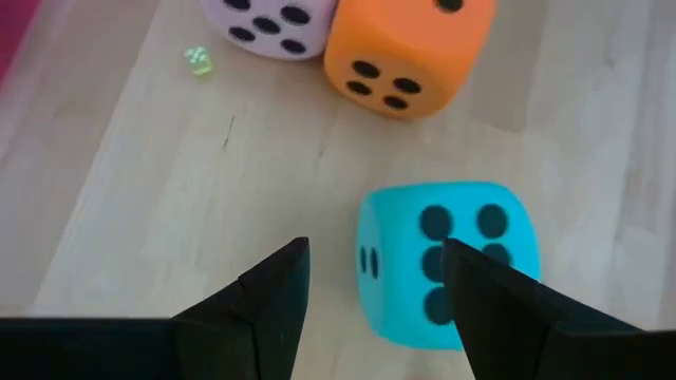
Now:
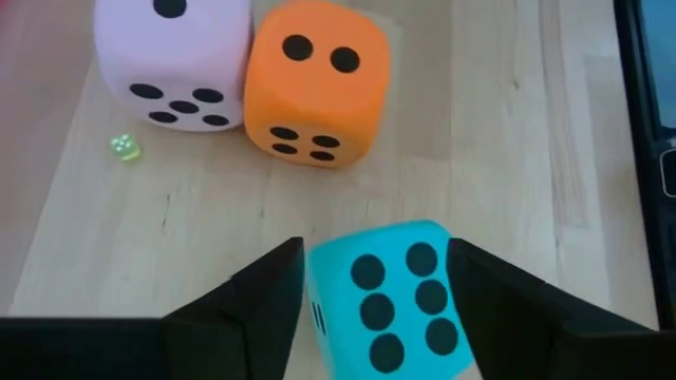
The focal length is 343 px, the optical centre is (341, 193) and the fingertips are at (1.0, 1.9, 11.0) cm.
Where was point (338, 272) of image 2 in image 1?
[404, 218]
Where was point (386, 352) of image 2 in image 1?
[441, 304]
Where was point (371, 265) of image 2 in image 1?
[440, 217]
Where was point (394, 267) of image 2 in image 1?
[462, 224]
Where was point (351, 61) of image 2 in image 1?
[453, 2]
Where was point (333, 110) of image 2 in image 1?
[425, 50]
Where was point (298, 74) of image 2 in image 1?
[398, 4]
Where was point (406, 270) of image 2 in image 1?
[474, 229]
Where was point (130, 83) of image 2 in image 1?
out of view
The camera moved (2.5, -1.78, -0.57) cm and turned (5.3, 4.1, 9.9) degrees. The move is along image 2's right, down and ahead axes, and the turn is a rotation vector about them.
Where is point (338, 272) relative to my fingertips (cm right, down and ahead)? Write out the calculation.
Same point in image 1: (404, 218)
Lens distortion: small
Corrected for the turn = (404, 218) rotated by (-5.3, -4.1, -9.9) degrees = (386, 240)
Shift in x = 386 - 338 = 48 px
Pixels from centre = 386 - 341 = 45 px
Depth = (focal length × move right - pixels from centre × move ahead) / shift = (343 × 2.5 - 45 × (-0.57)) / 48 = (857.5 - (-25.65)) / 48 = 883.15 / 48 = 18.4 cm
Right of the camera = (x - centre x) × depth / focal length = (338 - 341) × 18.4 / 343 = -0.2 cm
Down from the camera = (y - centre y) × depth / focal length = (272 - 193) × 18.4 / 343 = 4.2 cm
From the fingertips = (right, down, depth) - fingertips = (-0.2, 4.2, 18.4) - (1.0, 1.9, 11.0) = (-1.2, 2.3, 7.4) cm
If I closed now, would that point be between the fingertips? no
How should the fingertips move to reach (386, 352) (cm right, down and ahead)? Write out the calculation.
Same point in image 1: (441, 304)
Lens distortion: small
Corrected for the turn = (441, 304) rotated by (-5.3, -4.1, -9.9) degrees = (438, 320)
Shift in x = 438 - 386 = 52 px
Pixels from centre = 438 - 341 = 97 px
Depth = (focal length × move right - pixels from centre × move ahead) / shift = (343 × 2.5 - 97 × (-0.57)) / 52 = (857.5 - (-55.29)) / 52 = 912.79 / 52 = 17.6 cm
Right of the camera = (x - centre x) × depth / focal length = (386 - 341) × 17.6 / 343 = 2.3 cm
Down from the camera = (y - centre y) × depth / focal length = (352 - 193) × 17.6 / 343 = 8.2 cm
From the fingertips = (right, down, depth) - fingertips = (2.3, 8.2, 17.6) - (1.0, 1.9, 11.0) = (1.3, 6.3, 6.6) cm
If I closed now, would that point be between the fingertips? no
